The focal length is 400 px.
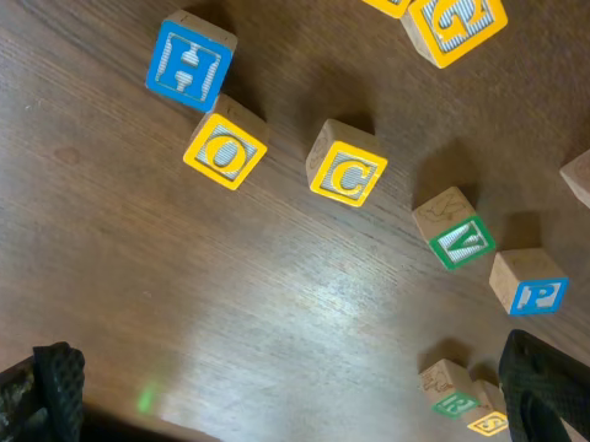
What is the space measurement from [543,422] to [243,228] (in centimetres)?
19.7

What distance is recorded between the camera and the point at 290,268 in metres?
0.273

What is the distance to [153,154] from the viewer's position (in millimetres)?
220

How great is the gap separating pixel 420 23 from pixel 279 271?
0.566 ft

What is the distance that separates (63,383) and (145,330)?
24.1 cm

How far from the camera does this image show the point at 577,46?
19.8 centimetres

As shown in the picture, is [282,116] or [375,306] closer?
[282,116]

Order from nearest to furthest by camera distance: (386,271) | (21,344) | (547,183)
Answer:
(547,183) → (386,271) → (21,344)

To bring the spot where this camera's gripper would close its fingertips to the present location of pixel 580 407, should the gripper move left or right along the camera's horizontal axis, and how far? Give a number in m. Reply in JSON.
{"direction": "right", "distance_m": 0.052}

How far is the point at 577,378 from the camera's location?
7.0 cm

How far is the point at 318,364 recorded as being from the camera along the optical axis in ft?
1.103

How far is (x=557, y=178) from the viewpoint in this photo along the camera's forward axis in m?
0.241

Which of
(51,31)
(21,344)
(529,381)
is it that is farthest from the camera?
(21,344)

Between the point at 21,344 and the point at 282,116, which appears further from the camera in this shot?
the point at 21,344

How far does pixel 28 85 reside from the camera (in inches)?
7.71

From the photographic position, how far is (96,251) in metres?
0.258

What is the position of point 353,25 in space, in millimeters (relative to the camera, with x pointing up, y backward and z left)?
(92, -188, -27)

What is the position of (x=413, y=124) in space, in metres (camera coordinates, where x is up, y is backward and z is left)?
(0.052, -0.217, -0.064)

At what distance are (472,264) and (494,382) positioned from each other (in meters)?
0.201

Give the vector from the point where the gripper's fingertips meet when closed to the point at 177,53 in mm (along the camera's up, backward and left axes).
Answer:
(103, -67, 44)

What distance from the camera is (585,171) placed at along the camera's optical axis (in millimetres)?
224

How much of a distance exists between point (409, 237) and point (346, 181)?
0.084 metres

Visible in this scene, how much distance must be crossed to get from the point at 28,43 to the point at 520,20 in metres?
0.234

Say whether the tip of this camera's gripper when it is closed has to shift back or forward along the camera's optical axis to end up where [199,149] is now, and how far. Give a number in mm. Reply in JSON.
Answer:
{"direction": "forward", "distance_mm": 92}

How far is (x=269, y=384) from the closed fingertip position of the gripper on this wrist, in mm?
279

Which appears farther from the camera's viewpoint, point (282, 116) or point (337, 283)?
point (337, 283)

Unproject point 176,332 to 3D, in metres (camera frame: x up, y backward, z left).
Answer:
(-0.086, -0.306, 0.092)
